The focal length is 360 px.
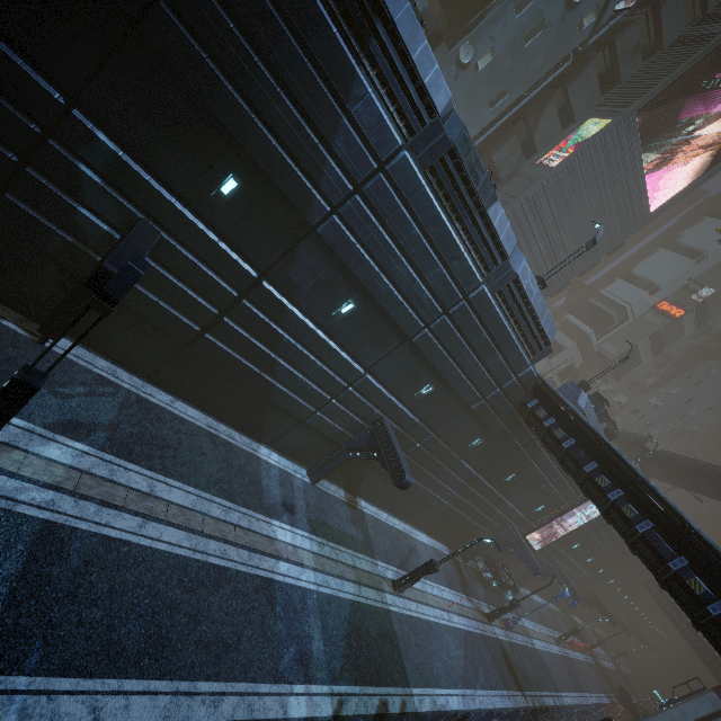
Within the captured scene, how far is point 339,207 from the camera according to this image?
37.2 ft

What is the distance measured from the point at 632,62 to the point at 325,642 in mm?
37022

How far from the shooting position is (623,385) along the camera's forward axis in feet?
199

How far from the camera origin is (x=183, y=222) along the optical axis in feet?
34.3

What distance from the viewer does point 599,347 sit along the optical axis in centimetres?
4759

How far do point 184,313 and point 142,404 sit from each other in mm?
3531

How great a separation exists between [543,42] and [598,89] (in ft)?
21.8

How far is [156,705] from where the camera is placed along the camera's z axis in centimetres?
766

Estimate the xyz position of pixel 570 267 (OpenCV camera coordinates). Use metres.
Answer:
(16.81, -7.44, 28.84)

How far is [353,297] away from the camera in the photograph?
44.1ft

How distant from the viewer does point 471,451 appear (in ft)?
69.5

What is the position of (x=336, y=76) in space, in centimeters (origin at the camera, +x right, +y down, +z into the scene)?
(-63, -735, 932)

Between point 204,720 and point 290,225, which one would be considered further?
point 290,225

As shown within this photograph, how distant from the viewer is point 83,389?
36.2ft

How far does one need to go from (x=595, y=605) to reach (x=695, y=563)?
4412 cm

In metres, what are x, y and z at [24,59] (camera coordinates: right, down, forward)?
(-7.52, -6.74, 8.06)

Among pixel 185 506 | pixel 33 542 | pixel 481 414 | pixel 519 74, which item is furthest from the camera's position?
pixel 519 74

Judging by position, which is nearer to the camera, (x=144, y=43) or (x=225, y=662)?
(x=144, y=43)

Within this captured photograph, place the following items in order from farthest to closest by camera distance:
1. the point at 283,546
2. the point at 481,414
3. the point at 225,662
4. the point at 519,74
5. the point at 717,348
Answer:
the point at 717,348 > the point at 519,74 > the point at 481,414 > the point at 283,546 > the point at 225,662

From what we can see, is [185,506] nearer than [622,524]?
Yes

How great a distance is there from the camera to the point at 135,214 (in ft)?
33.0

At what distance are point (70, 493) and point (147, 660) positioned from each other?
14.0 feet

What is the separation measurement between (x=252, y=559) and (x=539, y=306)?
51.2 ft
